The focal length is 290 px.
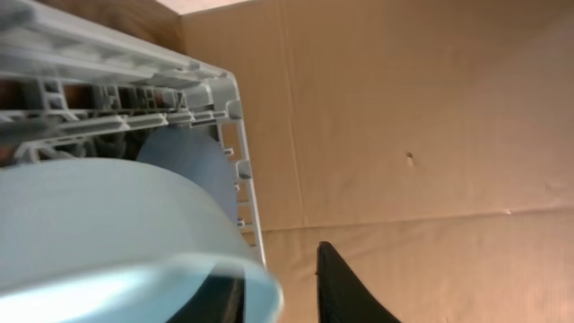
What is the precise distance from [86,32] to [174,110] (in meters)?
0.26

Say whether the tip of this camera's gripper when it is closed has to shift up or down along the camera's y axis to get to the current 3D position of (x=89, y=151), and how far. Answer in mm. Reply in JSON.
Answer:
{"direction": "up", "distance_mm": 43}

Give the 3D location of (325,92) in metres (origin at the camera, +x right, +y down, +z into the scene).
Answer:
(0.069, -0.113, 0.492)

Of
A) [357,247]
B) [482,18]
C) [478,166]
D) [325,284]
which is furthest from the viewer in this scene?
[357,247]

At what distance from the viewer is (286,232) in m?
0.56

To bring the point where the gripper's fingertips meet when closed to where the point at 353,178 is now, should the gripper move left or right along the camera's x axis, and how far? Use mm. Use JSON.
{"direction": "right", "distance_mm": 123}

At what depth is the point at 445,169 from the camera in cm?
49.0

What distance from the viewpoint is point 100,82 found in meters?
0.27

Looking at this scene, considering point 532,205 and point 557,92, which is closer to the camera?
point 557,92

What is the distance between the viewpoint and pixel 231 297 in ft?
0.21

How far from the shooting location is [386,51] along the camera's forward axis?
46.6cm

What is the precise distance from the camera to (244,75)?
0.51m

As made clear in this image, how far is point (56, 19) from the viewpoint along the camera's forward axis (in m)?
0.15

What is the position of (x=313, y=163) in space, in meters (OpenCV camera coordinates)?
(0.052, 0.007, 0.521)

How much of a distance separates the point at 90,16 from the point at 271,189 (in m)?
0.36

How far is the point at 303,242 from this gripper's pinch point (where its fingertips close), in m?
0.48

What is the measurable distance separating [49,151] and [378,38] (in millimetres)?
452

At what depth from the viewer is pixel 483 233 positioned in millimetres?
507

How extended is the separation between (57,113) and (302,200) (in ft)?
1.29

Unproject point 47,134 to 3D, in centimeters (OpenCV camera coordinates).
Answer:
(-17.6, -1.9, 21.5)

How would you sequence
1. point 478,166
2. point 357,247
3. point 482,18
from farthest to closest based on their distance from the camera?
point 357,247
point 478,166
point 482,18

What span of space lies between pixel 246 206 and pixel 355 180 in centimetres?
19.6

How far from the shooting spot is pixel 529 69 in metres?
0.45

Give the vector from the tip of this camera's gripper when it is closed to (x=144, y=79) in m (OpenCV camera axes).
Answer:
(-0.154, -0.124, 0.225)

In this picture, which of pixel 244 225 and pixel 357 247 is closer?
pixel 244 225

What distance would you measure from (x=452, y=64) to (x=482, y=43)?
0.170 ft

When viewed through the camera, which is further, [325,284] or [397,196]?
[397,196]
